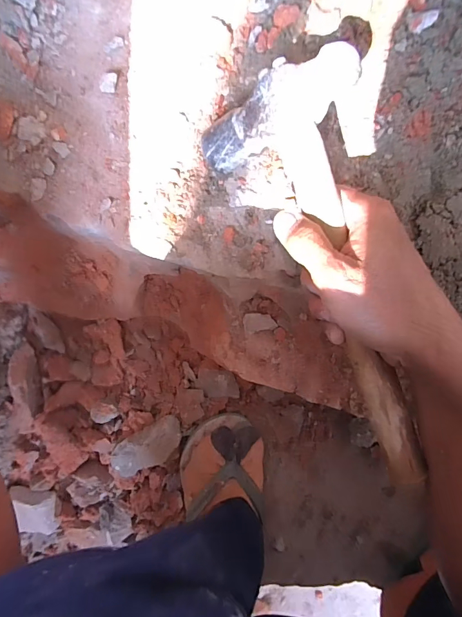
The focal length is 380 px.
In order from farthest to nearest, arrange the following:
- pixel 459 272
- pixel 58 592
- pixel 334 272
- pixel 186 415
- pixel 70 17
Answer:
pixel 186 415
pixel 70 17
pixel 459 272
pixel 334 272
pixel 58 592

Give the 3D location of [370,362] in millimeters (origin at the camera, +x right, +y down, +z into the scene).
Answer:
(99, 38, 268)

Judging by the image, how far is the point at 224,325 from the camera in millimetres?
406

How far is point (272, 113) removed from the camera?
255 mm

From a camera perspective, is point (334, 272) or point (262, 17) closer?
point (334, 272)

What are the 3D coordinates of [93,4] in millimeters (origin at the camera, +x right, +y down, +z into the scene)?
(-114, -253, 321)

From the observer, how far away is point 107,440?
48.9 cm

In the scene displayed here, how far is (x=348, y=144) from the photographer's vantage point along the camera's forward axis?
1.003 ft

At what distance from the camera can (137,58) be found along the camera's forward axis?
0.320 meters

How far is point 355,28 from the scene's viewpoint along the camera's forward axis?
0.296 metres

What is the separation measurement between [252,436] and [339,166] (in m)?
0.342

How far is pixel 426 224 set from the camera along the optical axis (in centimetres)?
29.6

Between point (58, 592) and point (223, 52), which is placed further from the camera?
point (223, 52)

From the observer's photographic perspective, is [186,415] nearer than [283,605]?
Yes

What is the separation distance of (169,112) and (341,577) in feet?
1.929

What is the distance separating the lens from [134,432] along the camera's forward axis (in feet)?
1.575

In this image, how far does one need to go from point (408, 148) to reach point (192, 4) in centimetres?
20.9

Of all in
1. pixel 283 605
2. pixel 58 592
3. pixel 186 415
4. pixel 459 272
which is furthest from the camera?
pixel 283 605

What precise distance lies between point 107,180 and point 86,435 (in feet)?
1.061

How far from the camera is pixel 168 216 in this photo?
328 mm

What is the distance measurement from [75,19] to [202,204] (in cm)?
18.8

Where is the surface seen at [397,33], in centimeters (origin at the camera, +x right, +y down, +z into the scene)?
(12.8, -21.1, 29.3)

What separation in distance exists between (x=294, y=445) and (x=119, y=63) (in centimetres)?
46.3
